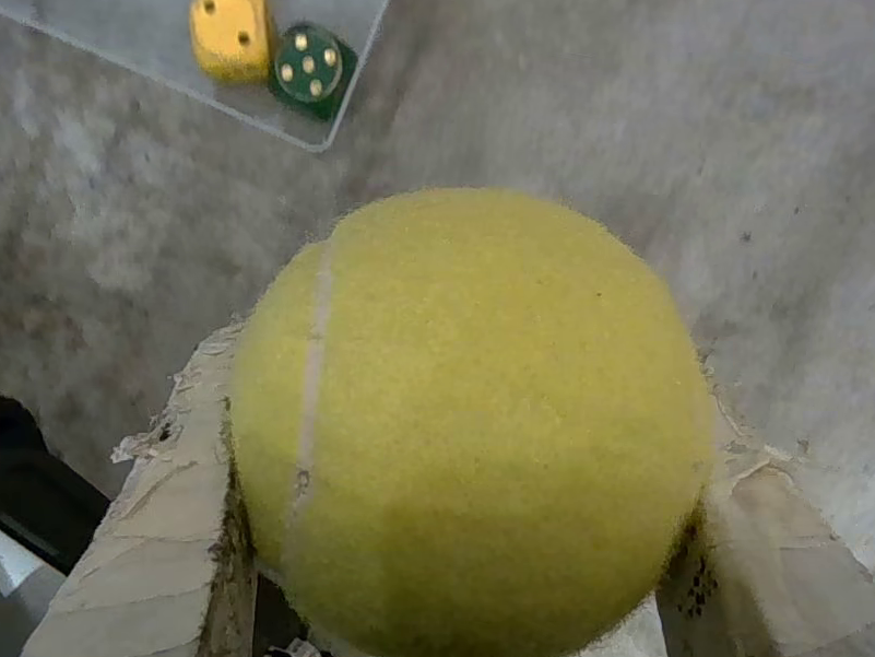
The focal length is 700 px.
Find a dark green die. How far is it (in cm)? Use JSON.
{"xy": [312, 66], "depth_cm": 46.7}
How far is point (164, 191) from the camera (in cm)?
53.7
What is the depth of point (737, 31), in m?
0.502
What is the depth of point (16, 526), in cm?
32.8
